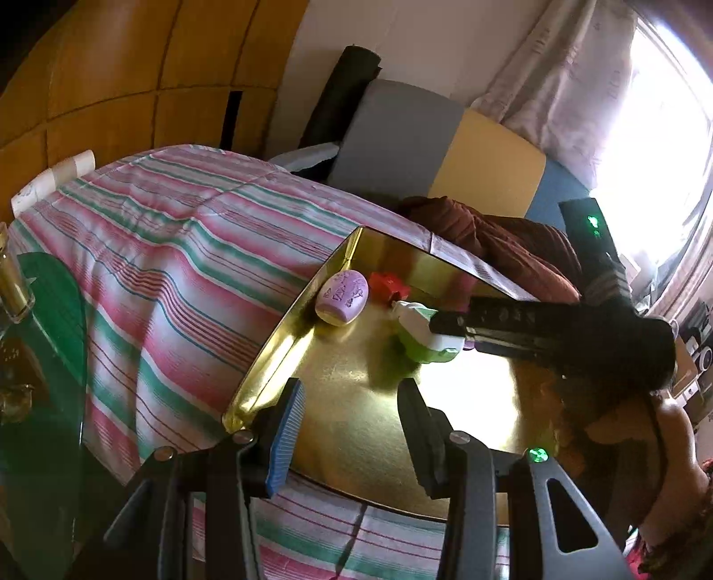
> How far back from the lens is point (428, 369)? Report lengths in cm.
25.4 centimetres
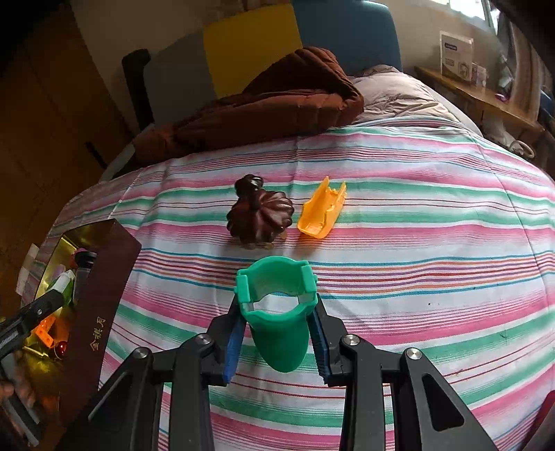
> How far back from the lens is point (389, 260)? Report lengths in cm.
16.8 centimetres
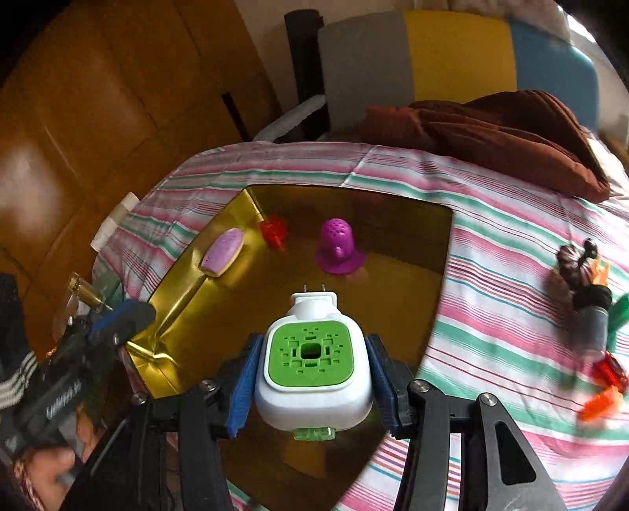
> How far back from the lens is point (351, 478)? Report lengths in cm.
13.3 centimetres
